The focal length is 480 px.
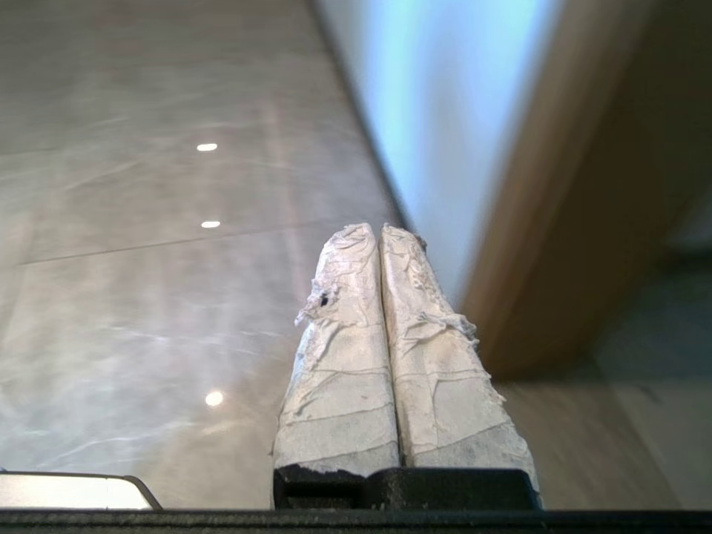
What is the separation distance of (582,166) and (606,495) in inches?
20.74

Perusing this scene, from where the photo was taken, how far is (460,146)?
2.480ft

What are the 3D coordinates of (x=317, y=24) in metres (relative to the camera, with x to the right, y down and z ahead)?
(-0.153, -0.935, 1.832)

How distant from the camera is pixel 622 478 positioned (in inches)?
29.79

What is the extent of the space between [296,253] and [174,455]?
0.477m

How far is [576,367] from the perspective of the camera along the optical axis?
2.933 ft

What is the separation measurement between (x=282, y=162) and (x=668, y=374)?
0.977 m

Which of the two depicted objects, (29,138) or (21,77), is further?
(21,77)

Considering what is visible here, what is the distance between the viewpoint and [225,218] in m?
1.113

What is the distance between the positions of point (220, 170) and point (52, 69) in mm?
832

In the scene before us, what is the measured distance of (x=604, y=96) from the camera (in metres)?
0.448

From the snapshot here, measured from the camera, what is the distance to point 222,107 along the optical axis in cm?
142.6

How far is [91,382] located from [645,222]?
90.2 centimetres

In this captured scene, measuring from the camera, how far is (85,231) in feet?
3.482

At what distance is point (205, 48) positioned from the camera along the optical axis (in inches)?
65.58

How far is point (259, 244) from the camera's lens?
106.4 centimetres

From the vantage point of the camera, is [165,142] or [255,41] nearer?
[165,142]

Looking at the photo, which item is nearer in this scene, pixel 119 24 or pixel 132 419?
pixel 132 419

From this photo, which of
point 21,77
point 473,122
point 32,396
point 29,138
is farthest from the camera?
point 21,77

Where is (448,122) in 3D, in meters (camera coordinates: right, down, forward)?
(0.149, -0.237, 0.788)

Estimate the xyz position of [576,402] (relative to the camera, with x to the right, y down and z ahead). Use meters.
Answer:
(0.380, 0.234, 0.839)

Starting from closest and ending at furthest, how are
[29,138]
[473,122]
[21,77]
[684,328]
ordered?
1. [473,122]
2. [684,328]
3. [29,138]
4. [21,77]

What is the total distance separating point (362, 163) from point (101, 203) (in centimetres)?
66.1
